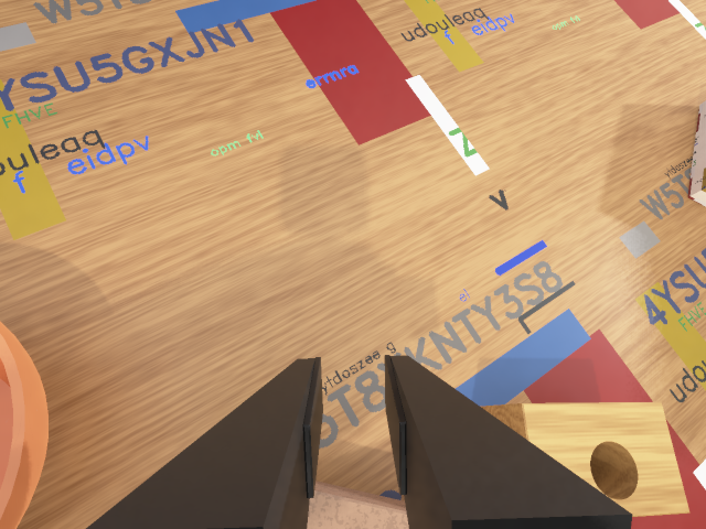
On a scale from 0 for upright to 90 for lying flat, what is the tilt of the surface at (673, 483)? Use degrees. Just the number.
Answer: 90
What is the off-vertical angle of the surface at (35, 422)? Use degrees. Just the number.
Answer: 7
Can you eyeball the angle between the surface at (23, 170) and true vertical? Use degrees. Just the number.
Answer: 90
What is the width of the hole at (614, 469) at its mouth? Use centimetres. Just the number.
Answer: 2
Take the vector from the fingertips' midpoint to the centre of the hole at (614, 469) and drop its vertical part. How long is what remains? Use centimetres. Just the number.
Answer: 11
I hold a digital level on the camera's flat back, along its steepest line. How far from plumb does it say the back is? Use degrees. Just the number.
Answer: 67
